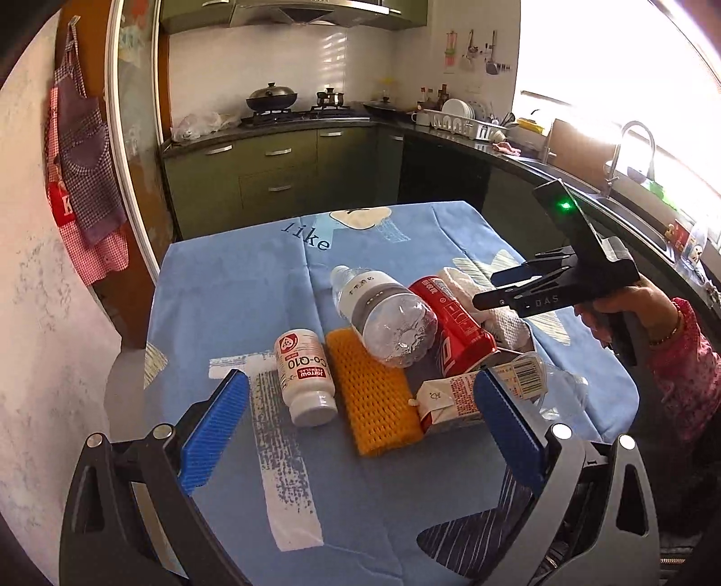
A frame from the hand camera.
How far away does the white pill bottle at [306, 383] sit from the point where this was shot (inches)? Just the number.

8.5

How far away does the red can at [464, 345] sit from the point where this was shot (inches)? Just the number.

9.0

